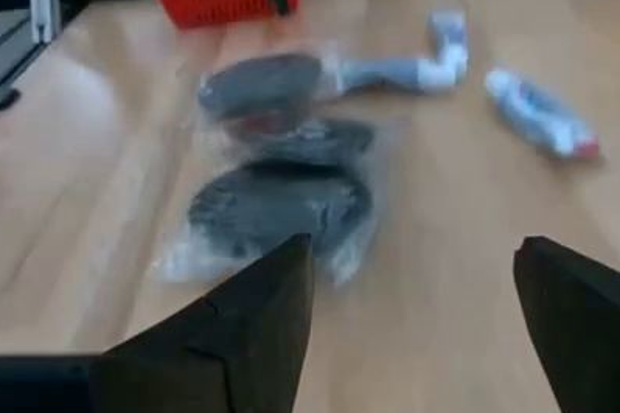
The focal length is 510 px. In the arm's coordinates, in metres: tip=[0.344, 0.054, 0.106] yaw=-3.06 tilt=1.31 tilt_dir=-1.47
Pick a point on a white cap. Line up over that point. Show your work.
White cap: pixel (502, 81)
Where the gripper would land: below the picture
Offset right in the picture ≈ 0.076 m
Offset up in the picture ≈ 0.236 m
Picture right, in the arm's axes = (cos(yaw), sin(yaw)) = (cos(-3.06), sin(-3.06)) = (-0.997, -0.082)
Picture up, in the arm's axes = (-sin(yaw), cos(yaw)) = (0.082, -0.997)
Move = offset right × picture right + offset up × picture up = 0.076 × (-0.997, -0.082) + 0.236 × (0.082, -0.997) = (-0.056, -0.242) m
New position = tip + move = (0.344, 0.054) + (-0.056, -0.242) = (0.288, -0.188) m
Length of the move = √((-0.056)² + (-0.242)²) = 0.248 m
Lined up already (within 0.02 m)? 0.248 ≥ 0.02, so no
